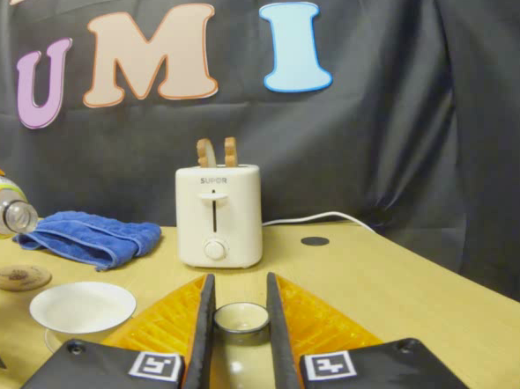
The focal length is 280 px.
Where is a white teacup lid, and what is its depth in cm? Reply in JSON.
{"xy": [241, 325], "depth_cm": 11.1}
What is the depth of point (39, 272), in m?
0.32
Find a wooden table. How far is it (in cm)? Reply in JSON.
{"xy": [403, 289], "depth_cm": 29.6}
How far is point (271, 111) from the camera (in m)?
0.75
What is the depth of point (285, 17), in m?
0.74
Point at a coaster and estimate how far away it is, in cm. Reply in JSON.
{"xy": [21, 277], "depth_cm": 28.1}
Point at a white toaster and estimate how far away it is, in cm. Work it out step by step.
Position in the image: (218, 214)
Endpoints: (176, 216), (260, 214)
Size in the image = sqrt((260 - 176)**2 + (216 - 214)**2) = 84 px
Actual size ~ 13.3 cm
Depth = focal length * actual size / size in the image = 280 * 13.3 / 84 = 44.3 cm
